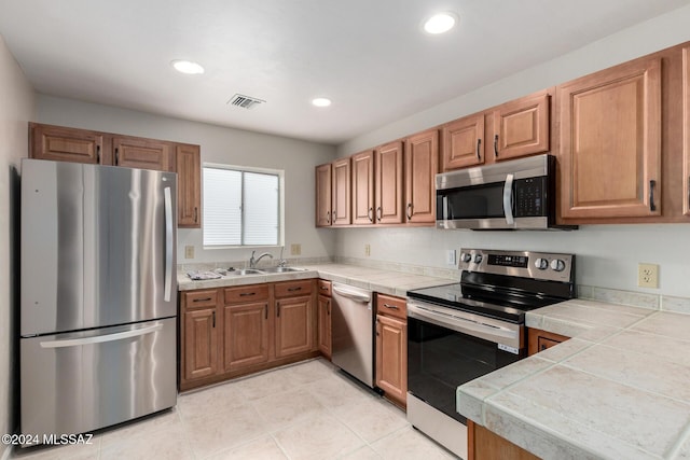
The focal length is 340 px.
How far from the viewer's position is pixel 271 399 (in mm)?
2664

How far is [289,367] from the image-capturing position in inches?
128

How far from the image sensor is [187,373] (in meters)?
2.74

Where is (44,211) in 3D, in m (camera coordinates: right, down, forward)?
(-1.84, -0.11, 2.06)

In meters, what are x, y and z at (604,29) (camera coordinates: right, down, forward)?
(1.45, -1.12, 1.88)

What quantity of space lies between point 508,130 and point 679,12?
916 mm

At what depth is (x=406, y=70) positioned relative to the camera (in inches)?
92.4

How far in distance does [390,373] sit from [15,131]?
300cm

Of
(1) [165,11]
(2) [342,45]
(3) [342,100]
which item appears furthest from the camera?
(3) [342,100]

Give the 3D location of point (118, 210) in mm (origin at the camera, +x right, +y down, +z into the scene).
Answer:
(-1521, -130, 2252)

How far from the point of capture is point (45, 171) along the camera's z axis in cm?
206

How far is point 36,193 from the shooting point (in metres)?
2.04

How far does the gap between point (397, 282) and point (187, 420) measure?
182 centimetres

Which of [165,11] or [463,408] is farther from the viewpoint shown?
[165,11]

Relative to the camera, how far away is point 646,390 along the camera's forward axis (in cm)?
82

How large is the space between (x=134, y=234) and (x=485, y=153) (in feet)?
8.01

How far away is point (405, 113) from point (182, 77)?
193cm

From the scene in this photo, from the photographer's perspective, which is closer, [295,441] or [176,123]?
[295,441]

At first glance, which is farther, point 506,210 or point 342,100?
point 342,100

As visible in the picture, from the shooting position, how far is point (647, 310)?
1759mm

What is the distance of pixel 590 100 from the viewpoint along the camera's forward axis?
5.71 feet

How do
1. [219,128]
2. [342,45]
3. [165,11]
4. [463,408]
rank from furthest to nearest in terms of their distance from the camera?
[219,128]
[342,45]
[165,11]
[463,408]

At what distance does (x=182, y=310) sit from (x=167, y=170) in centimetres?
120
